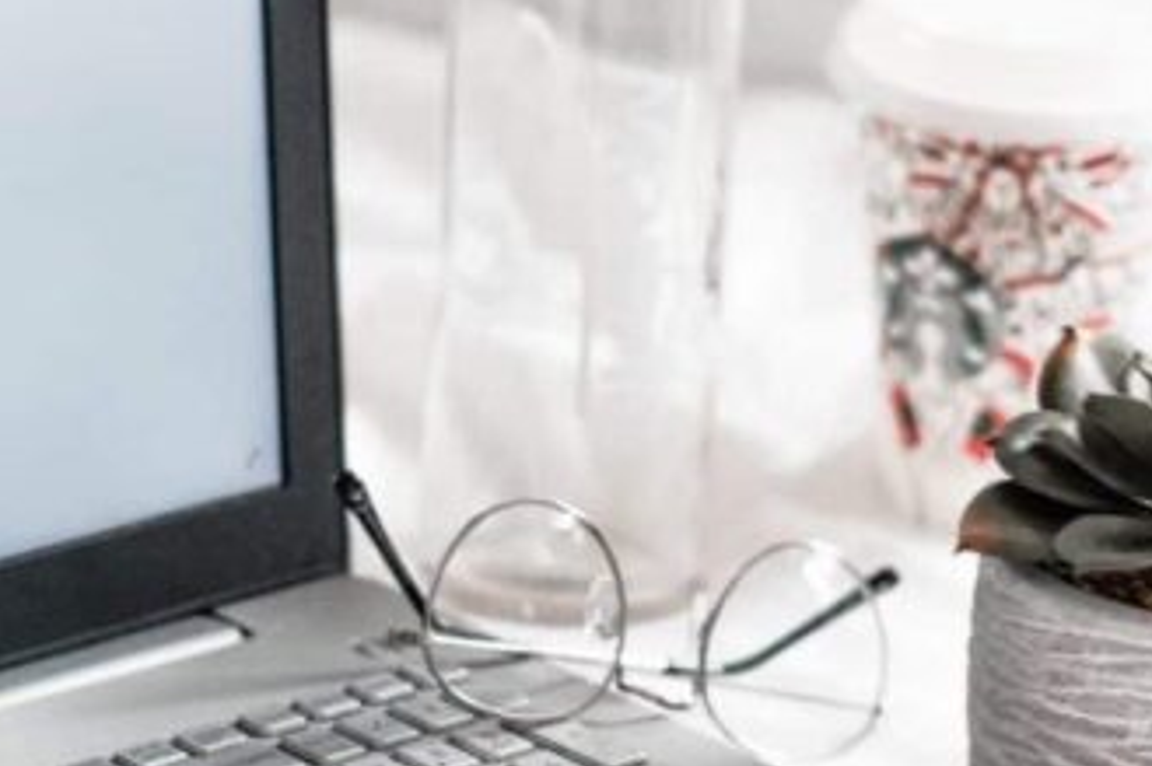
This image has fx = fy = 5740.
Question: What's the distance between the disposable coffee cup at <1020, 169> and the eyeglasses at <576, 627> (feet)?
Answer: 0.5 ft

